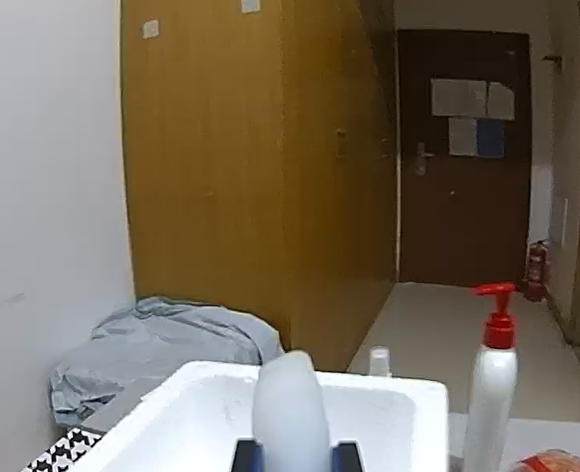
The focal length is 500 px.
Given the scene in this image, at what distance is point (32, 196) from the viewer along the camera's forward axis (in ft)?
4.141

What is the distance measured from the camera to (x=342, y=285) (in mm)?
2200

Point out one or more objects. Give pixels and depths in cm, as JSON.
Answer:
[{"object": "foam box", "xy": [134, 465], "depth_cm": 23.5}]

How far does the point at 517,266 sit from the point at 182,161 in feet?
9.874

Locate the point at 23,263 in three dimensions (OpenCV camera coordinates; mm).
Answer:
(-736, 50, 1229)

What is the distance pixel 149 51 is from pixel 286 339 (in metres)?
1.073

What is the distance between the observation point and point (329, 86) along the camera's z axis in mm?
1923

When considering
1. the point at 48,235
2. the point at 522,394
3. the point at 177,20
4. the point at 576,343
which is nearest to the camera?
the point at 48,235

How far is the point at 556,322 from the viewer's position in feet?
9.587

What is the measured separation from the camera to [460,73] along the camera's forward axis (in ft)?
11.719

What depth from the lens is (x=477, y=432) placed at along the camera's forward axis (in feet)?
1.218

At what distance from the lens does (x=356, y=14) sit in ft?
7.724

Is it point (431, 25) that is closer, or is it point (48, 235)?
point (48, 235)

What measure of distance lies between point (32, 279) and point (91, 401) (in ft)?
1.256

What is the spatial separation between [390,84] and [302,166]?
212.8 cm

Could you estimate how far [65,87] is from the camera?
4.459 feet

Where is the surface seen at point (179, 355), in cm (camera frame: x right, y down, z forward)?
(-30.8, 32.5, 132.4)
